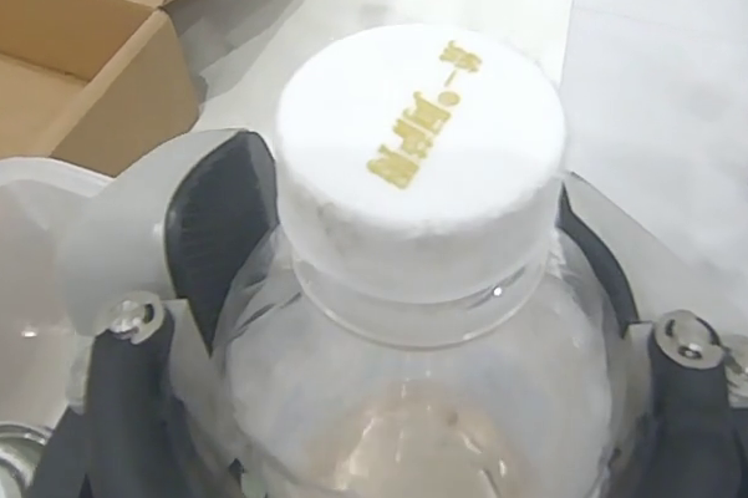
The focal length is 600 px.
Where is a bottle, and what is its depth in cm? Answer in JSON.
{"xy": [420, 374], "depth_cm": 8.9}
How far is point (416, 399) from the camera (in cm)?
8.9
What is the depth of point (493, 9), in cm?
37.4
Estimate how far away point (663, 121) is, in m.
1.26
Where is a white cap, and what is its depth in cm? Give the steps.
Position in the image: (420, 146)
Endpoints: (278, 164), (561, 164)
Apparent size = 561 − 278 = 283 px
Actual size ≈ 3.7 cm
Depth = focal length × actual size / apparent size = 600 × 3.7 / 283 = 7.8 cm
